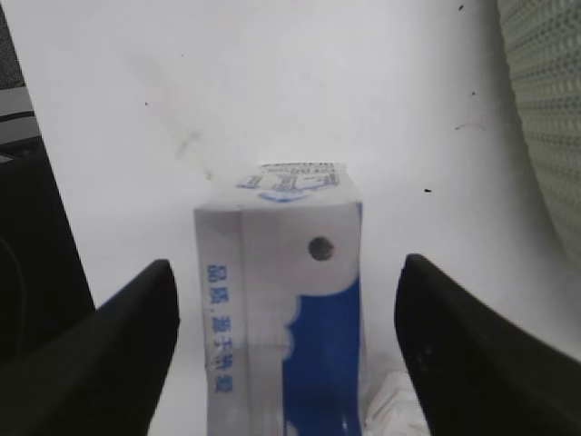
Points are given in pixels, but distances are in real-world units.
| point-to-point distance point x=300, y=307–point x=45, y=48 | 18.9 centimetres |
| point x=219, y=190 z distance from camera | 21.2 centimetres |
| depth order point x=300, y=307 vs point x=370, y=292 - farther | Point x=370, y=292 |
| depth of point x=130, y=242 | 22.0 centimetres |
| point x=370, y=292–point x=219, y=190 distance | 8.7 centimetres |
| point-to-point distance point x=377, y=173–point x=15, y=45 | 18.3 centimetres |
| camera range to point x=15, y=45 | 21.5 centimetres |
